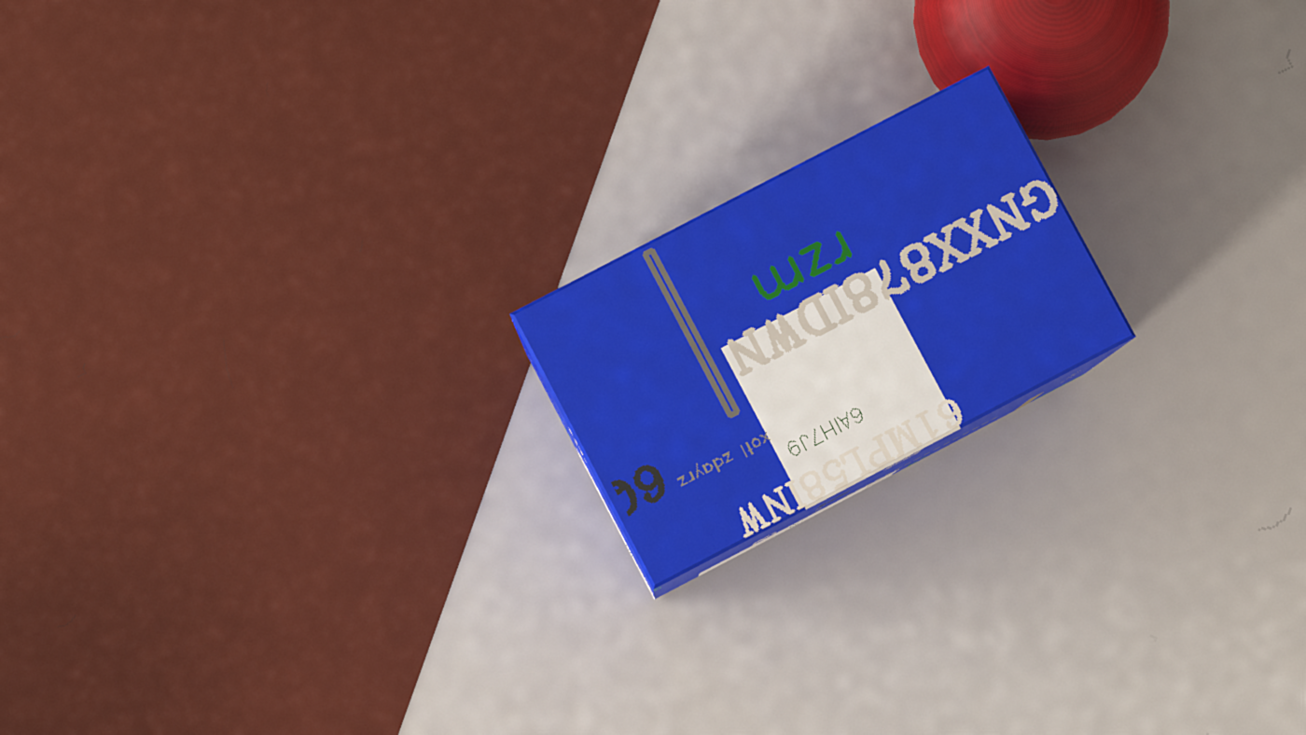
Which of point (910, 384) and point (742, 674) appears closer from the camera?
point (910, 384)

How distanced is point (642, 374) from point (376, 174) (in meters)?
0.13

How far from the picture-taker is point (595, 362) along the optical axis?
2.203ft

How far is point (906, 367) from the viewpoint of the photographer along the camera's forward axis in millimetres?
671

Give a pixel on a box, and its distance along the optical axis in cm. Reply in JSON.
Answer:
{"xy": [822, 331], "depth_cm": 67.2}

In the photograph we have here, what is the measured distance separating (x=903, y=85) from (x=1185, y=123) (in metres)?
0.07

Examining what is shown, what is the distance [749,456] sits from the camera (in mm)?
669

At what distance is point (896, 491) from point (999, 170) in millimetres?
111

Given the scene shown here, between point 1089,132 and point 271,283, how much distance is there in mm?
212

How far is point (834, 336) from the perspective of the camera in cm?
67.2

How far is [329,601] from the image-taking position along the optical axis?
0.75m

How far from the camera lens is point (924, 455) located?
73.6 centimetres

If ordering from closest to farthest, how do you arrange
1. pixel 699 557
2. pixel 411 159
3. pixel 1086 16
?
pixel 699 557 < pixel 1086 16 < pixel 411 159

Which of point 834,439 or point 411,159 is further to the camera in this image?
point 411,159

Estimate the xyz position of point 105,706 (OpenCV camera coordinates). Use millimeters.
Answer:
(-137, 85, 750)

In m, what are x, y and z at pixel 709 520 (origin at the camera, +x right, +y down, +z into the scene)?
(0.013, 0.034, 0.668)

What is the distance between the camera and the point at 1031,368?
0.67m

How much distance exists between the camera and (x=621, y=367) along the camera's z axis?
0.67 m
